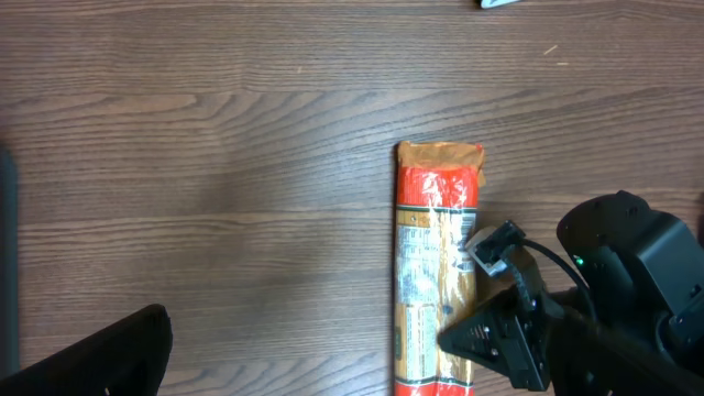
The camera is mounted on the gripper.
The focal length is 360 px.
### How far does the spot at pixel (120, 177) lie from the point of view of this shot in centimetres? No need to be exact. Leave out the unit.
36

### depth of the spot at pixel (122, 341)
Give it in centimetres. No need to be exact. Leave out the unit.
8

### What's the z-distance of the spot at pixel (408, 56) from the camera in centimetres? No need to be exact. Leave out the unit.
39

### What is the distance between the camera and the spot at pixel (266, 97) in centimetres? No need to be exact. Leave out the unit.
37

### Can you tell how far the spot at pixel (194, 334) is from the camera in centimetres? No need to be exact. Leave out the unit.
37

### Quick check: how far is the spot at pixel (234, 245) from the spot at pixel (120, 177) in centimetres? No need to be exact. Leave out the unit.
13

